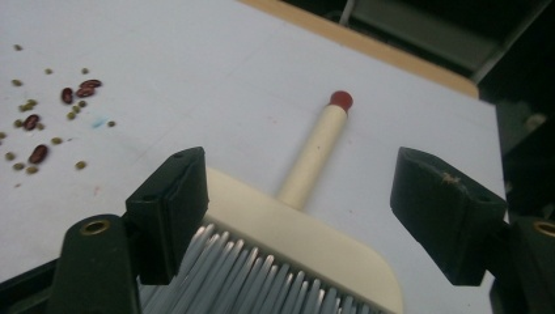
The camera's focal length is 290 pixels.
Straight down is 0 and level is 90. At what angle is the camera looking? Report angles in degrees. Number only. 39
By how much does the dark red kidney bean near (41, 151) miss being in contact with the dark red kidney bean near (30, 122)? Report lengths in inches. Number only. 0.8
